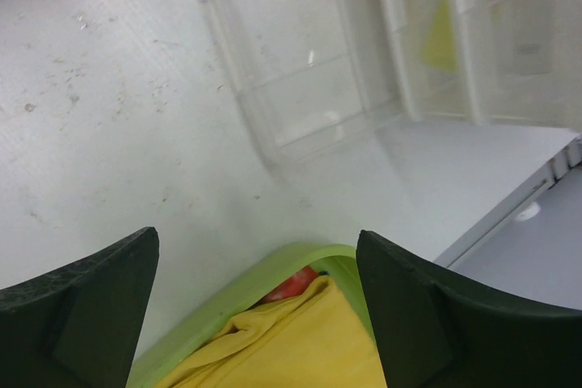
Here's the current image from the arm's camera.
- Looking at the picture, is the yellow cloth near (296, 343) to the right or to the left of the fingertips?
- Right
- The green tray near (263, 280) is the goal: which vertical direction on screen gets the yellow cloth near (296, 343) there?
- Up
